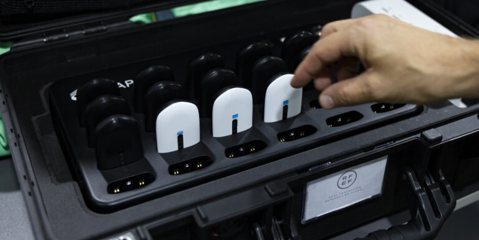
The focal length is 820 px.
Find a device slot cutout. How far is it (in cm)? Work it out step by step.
Position in the image: (130, 183)
Endpoints: (106, 190), (154, 177)
Span in the image = √((154 - 106)² + (190 - 177)²) = 50 px
Real span ≈ 5.0 cm
Distance from the camera = focal length × real span / span in the image = 820 × 5.0 / 50 = 82.0 cm
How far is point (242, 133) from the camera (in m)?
0.889
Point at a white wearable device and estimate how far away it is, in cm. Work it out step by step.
Position in the image: (177, 127)
Endpoints: (163, 152), (190, 102)
Span in the image = √((190 - 163)² + (152 - 102)²) = 57 px
Real span ≈ 5.8 cm
Distance from the camera = focal length × real span / span in the image = 820 × 5.8 / 57 = 83.4 cm
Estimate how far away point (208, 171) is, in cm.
84.0
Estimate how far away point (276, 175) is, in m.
0.834
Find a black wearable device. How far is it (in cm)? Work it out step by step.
Position in the image: (117, 142)
Endpoints: (108, 169), (126, 115)
Span in the image = √((126 - 108)² + (169 - 115)²) = 57 px
Real span ≈ 5.6 cm
Distance from the camera = focal length × real span / span in the image = 820 × 5.6 / 57 = 80.6 cm
